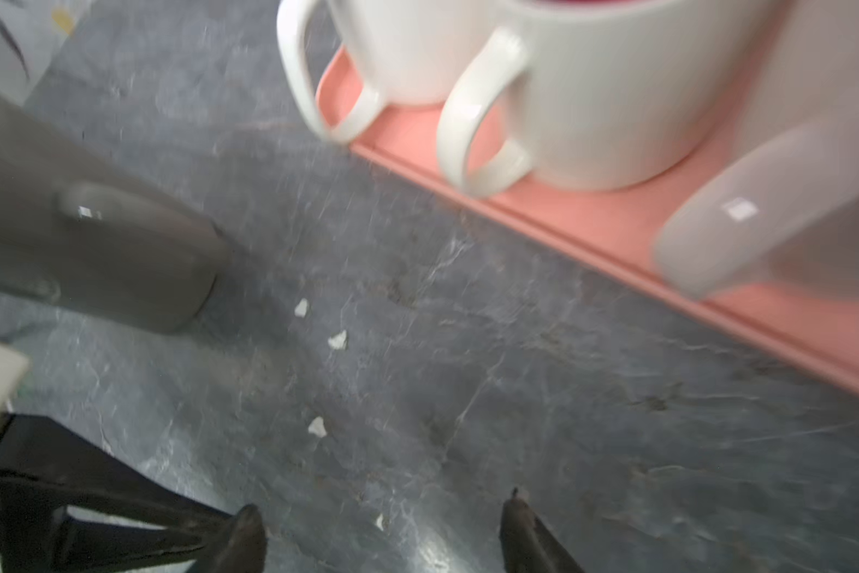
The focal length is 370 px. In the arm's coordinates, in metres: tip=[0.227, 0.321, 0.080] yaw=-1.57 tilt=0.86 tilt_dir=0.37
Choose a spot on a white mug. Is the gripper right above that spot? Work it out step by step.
White mug: at (611, 76)
Spot straight below the gripper: (440, 495)
Offset right in the picture ≈ 0.070 m
Offset up in the picture ≈ 0.107 m
Picture right, in the arm's axes = (cos(yaw), sin(yaw)) = (cos(-1.57), sin(-1.57)) = (0.001, -1.000)
Picture up, in the arm's axes = (-sin(yaw), cos(yaw)) = (1.000, 0.001)
Move = offset right × picture right + offset up × picture up = 0.070 × (0.001, -1.000) + 0.107 × (1.000, 0.001) = (0.107, -0.070) m
Goal = tip + move = (0.227, 0.321) + (0.107, -0.070) = (0.334, 0.251) m
Length of the move = √(0.107² + (-0.070)²) = 0.128 m
Lined up (within 0.02 m)? 0.128 ≥ 0.02, so no
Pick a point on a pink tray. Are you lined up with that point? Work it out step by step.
Pink tray: at (608, 222)
Spot straight below the gripper: (440, 495)
Offset right in the picture ≈ 0.077 m
Offset up in the picture ≈ 0.100 m
Picture right, in the arm's axes = (cos(yaw), sin(yaw)) = (cos(-1.57), sin(-1.57)) = (0.001, -1.000)
Picture up, in the arm's axes = (-sin(yaw), cos(yaw)) = (1.000, 0.001)
Move = offset right × picture right + offset up × picture up = 0.077 × (0.001, -1.000) + 0.100 × (1.000, 0.001) = (0.100, -0.077) m
Goal = tip + move = (0.227, 0.321) + (0.100, -0.077) = (0.327, 0.244) m
Length of the move = √(0.100² + (-0.077)²) = 0.126 m
Lined up (within 0.02 m)? 0.126 ≥ 0.02, so no
